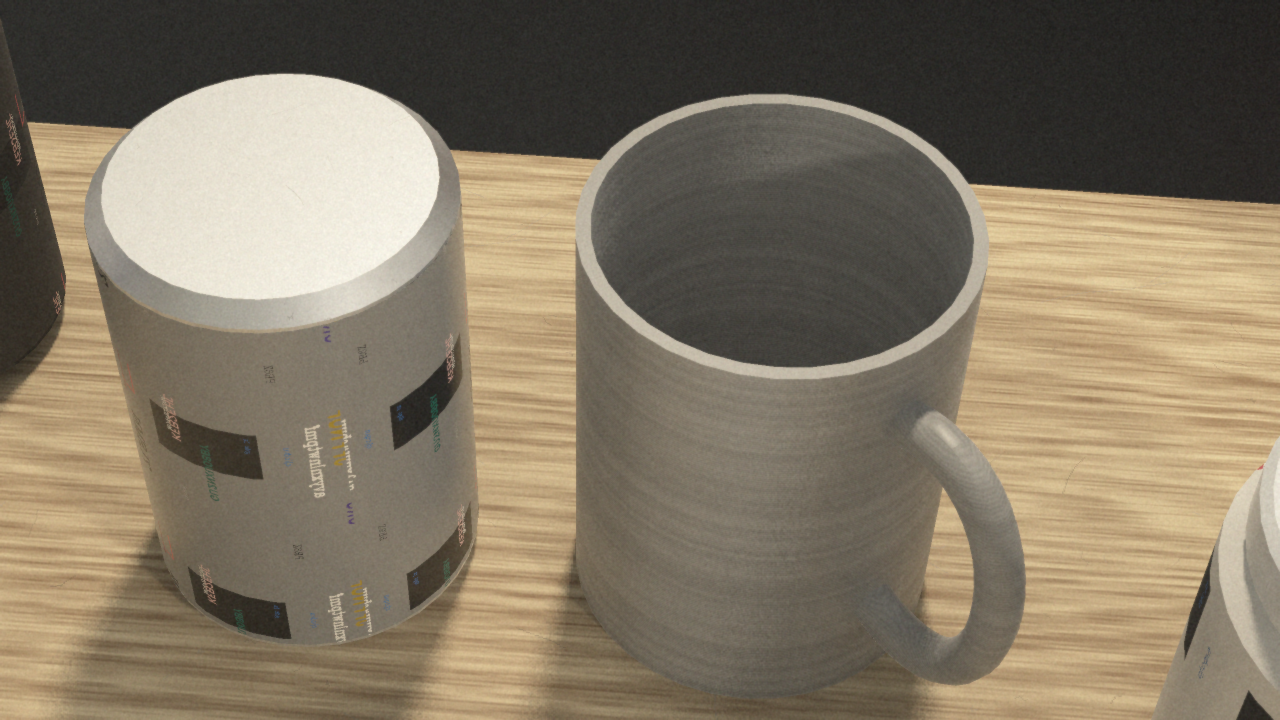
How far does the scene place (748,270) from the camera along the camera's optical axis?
47.0cm

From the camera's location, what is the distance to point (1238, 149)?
153.3 cm

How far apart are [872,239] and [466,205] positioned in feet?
0.494

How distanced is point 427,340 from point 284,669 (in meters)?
0.095

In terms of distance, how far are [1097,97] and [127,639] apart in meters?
1.228

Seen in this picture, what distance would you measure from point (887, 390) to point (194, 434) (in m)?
0.138

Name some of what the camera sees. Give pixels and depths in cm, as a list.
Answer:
- mug (781, 468): 39.9 cm

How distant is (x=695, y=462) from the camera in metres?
0.403

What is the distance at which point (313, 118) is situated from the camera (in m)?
0.420

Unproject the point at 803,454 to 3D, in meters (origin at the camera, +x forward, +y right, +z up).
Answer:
(0.396, 0.031, -0.018)

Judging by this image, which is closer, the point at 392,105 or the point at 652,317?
the point at 392,105

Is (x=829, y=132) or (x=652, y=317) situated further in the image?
(x=652, y=317)

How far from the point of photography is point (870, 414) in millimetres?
392

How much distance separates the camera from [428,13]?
162.3cm

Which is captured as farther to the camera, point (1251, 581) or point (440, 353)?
point (440, 353)

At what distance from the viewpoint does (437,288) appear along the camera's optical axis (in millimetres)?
405

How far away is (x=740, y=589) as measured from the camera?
0.428m

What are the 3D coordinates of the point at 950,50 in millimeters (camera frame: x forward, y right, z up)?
(1606, 242, 241)
